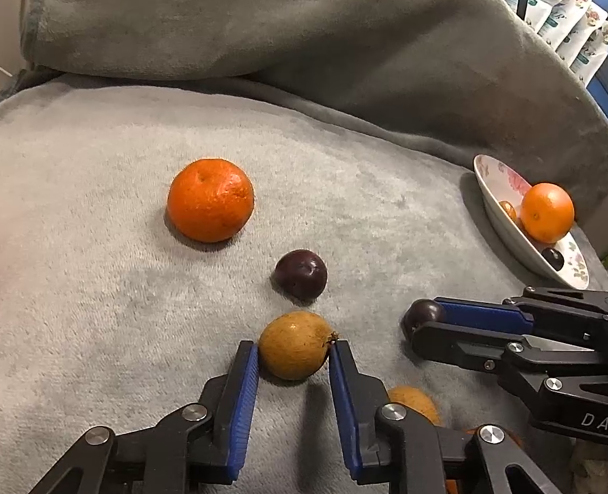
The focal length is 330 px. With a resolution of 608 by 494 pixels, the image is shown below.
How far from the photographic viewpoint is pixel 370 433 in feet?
0.230

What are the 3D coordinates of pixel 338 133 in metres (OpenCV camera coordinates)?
(0.029, -0.096, 0.264)

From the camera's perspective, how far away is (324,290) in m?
0.154

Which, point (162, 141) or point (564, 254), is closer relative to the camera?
point (162, 141)

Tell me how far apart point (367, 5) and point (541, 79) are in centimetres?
22.1

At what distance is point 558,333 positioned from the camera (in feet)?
0.433

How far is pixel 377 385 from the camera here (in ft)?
0.295

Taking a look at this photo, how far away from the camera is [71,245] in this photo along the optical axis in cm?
11.8

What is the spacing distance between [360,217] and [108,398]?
0.167 m

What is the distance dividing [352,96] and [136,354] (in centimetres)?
27.7

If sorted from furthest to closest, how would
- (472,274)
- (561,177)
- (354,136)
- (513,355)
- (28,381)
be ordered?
(561,177), (354,136), (472,274), (513,355), (28,381)

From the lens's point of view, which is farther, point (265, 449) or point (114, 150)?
point (114, 150)

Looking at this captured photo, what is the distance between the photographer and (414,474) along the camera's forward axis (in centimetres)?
5.3

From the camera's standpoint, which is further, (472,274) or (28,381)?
(472,274)

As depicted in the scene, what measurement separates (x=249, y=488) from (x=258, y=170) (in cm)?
16.6

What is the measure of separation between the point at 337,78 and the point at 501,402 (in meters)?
0.280

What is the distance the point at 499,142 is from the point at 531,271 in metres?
0.183

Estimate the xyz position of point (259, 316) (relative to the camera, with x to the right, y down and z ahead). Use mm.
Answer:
(-19, 29, 133)

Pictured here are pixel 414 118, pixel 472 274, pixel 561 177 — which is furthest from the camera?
pixel 561 177

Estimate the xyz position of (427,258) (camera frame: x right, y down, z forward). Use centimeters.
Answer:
(7.9, 0.7, 19.9)

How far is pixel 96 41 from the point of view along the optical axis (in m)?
0.172

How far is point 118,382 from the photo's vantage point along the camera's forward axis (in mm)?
92

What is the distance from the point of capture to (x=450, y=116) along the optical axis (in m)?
0.299
